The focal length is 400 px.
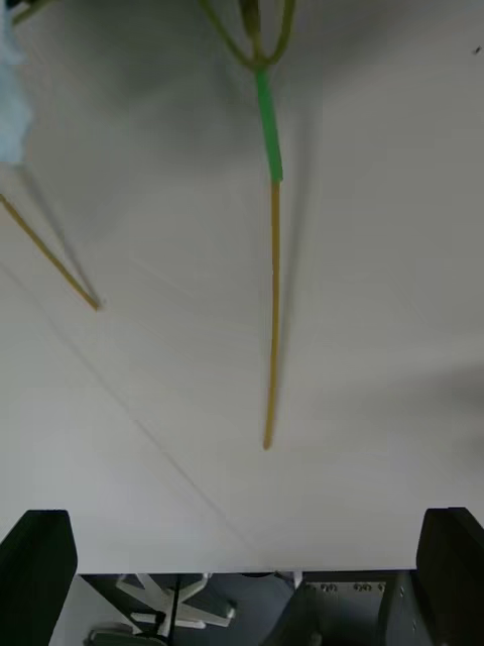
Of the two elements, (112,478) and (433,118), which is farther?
(112,478)

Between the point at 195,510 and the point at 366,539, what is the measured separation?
0.113 metres

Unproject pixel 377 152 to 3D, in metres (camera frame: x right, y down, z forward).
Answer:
(0.044, -0.054, 0.124)

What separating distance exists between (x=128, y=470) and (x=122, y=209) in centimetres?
18.5

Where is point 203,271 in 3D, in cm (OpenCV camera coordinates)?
(-1.4, -2.2, 16.6)

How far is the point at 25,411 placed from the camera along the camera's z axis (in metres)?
0.265

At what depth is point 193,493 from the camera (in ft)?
0.860

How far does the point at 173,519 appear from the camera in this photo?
0.951 ft

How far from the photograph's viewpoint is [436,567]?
0.090 m

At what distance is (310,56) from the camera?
115 millimetres

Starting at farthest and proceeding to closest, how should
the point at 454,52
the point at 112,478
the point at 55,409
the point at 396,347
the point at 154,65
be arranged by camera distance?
the point at 112,478, the point at 55,409, the point at 396,347, the point at 154,65, the point at 454,52

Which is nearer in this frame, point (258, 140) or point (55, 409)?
point (258, 140)

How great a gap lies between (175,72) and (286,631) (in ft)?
1.469

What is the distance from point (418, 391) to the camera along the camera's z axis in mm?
168

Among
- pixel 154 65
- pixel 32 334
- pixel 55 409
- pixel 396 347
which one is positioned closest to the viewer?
pixel 154 65

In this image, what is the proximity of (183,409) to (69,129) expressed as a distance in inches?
5.62

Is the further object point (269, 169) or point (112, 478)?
point (112, 478)

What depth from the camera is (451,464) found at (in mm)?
186

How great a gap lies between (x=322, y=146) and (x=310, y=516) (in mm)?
208

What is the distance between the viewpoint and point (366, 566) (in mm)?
254

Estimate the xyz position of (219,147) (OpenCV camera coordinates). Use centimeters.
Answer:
(-0.6, -6.1, 13.7)

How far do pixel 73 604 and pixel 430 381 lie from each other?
2.889 m

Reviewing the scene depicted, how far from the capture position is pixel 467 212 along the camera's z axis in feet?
0.413
